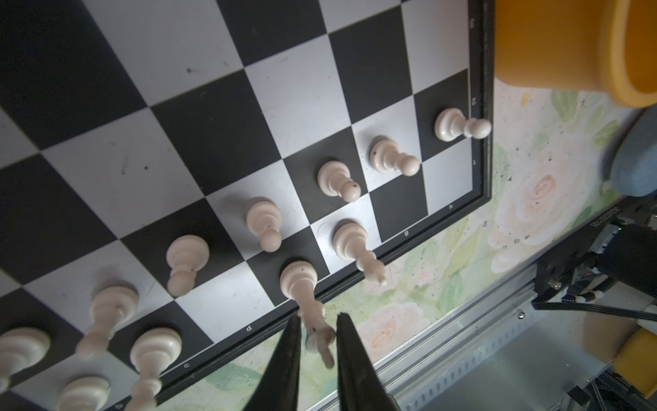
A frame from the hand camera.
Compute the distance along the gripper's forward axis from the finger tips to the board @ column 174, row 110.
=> 27 mm
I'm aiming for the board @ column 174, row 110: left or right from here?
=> left
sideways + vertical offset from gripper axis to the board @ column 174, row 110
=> left by 51 mm, up by 77 mm
